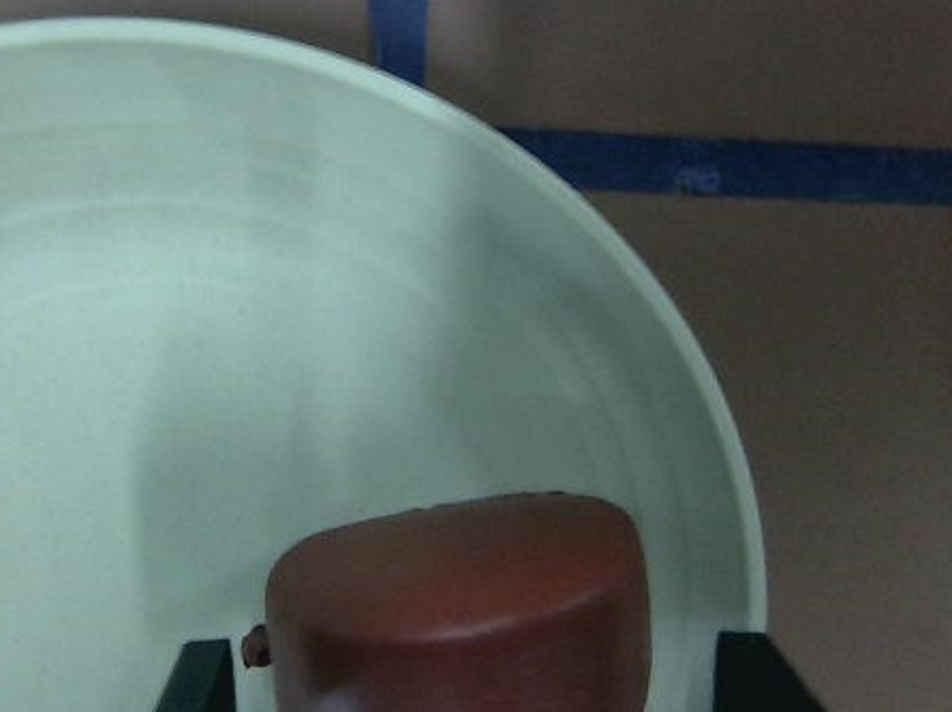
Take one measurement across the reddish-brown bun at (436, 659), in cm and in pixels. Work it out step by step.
Physical size ≈ 5.8 cm
Opposite edges: (277, 686), (648, 624)
Size in pixels = √((648 − 277)² + (686 − 624)²) = 376 px
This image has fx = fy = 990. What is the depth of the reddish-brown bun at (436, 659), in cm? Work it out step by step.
Depth = focal length × physical size ÷ size in pixels = 990 × 5.8 ÷ 376 = 15.3 cm
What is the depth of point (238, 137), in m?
0.15
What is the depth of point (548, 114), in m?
0.17
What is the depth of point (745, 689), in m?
0.13
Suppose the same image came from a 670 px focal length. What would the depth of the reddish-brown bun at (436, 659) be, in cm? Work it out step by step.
Depth = focal length × physical size ÷ size in pixels = 670 × 5.8 ÷ 376 = 10.3 cm
